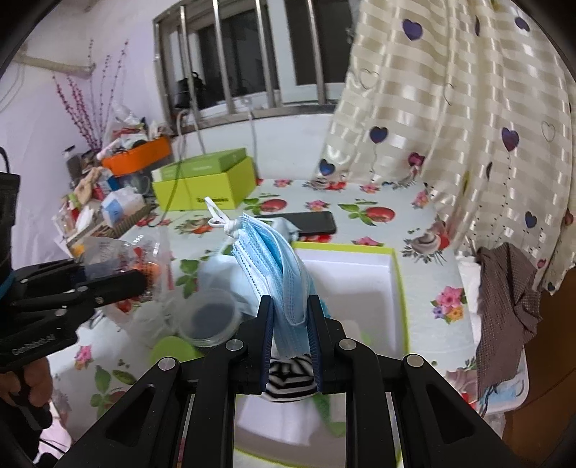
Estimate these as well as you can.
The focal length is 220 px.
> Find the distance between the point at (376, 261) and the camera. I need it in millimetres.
It's roughly 311 mm from the lens.
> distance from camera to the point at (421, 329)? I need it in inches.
Approximately 8.6 in.
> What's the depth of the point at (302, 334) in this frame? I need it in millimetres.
Looks like 116 mm.
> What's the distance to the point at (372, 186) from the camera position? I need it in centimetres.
It's about 55.3 cm away.
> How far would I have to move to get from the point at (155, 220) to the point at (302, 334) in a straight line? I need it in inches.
Close to 23.0 in.
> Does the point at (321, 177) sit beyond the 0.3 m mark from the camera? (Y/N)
Y
